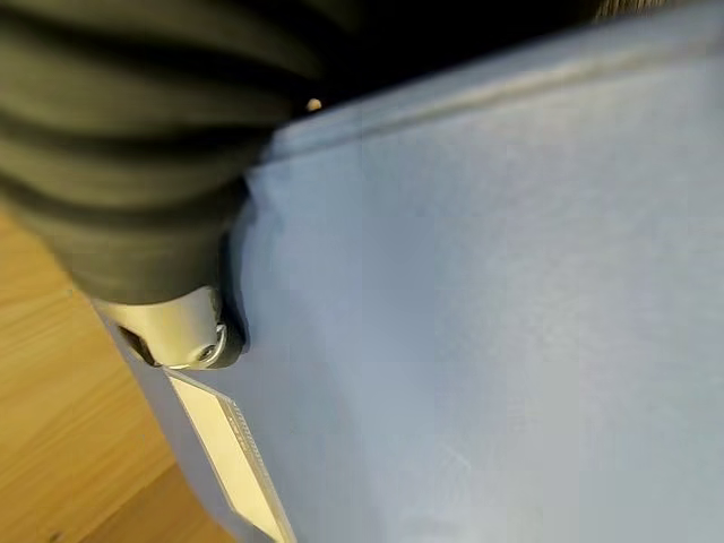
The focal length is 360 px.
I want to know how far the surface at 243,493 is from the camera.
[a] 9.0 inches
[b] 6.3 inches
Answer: [b] 6.3 inches
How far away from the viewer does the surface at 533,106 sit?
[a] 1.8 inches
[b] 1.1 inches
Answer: [a] 1.8 inches
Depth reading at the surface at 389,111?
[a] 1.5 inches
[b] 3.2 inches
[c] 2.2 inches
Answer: [c] 2.2 inches
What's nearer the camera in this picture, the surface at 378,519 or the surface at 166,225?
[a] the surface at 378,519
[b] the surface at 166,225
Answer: [b] the surface at 166,225
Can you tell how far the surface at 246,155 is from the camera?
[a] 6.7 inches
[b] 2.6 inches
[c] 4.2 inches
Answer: [b] 2.6 inches
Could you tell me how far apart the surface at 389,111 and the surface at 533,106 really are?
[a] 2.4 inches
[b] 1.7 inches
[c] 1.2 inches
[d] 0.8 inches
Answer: [d] 0.8 inches
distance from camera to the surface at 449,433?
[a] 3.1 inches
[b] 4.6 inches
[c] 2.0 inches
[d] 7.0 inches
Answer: [a] 3.1 inches
